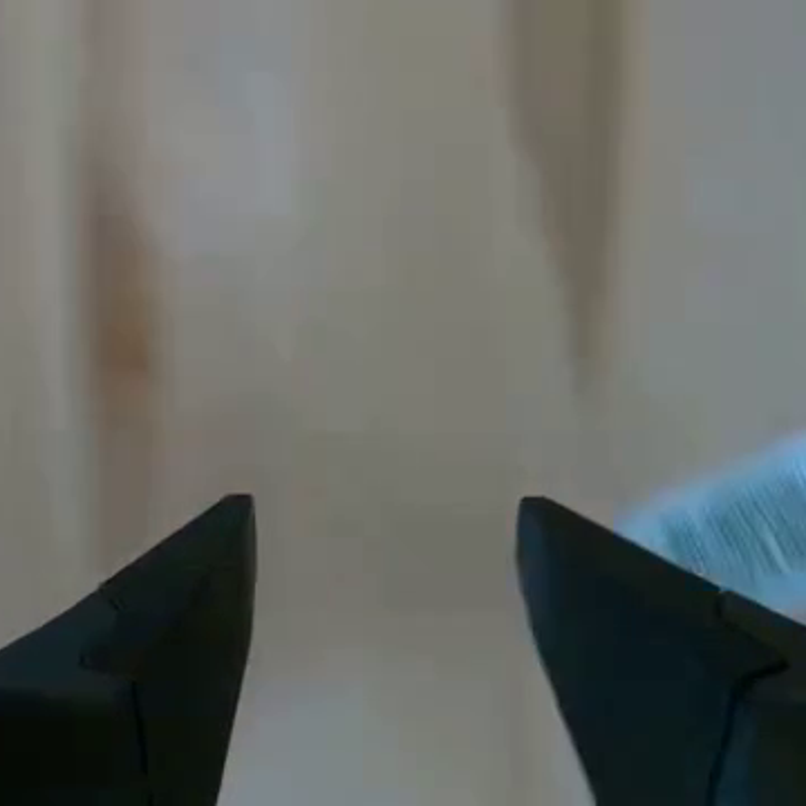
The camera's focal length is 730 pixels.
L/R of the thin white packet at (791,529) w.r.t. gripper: right
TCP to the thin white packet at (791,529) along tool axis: 51 mm
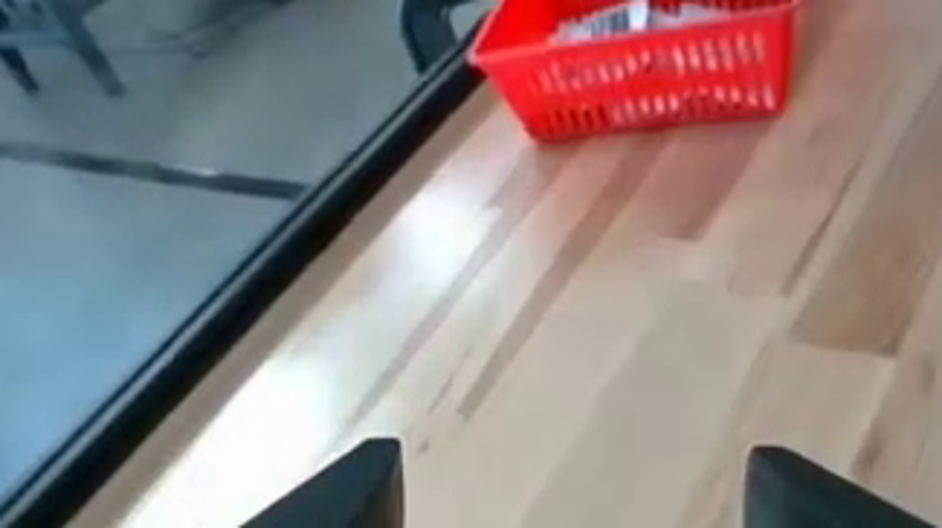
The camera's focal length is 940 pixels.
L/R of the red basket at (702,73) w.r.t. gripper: right
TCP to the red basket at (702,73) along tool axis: 337 mm
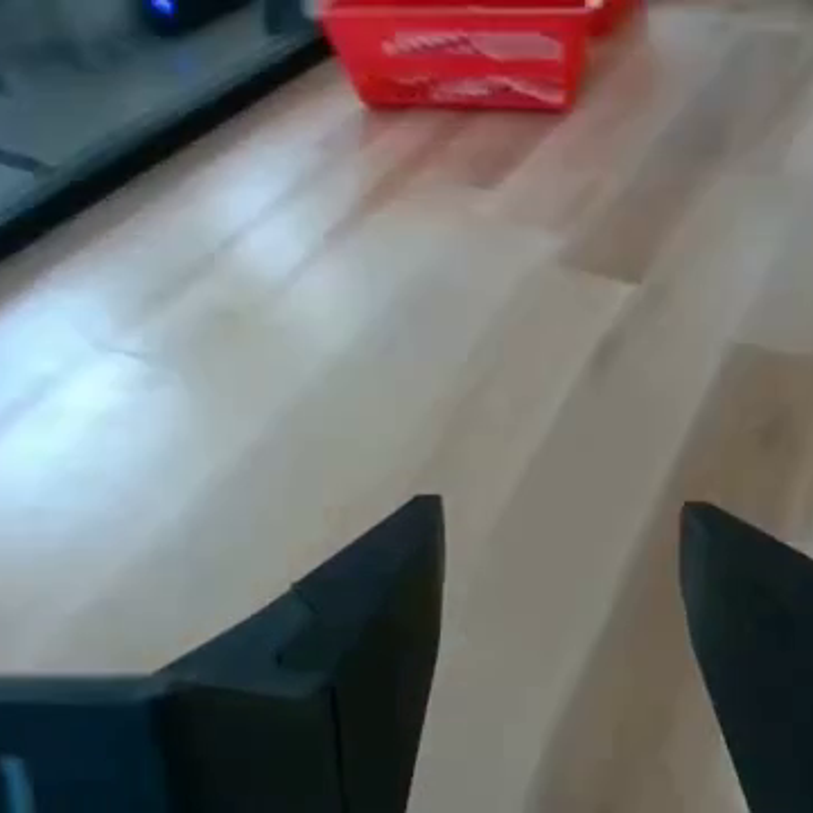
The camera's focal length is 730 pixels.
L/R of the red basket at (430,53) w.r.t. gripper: left
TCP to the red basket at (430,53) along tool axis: 341 mm
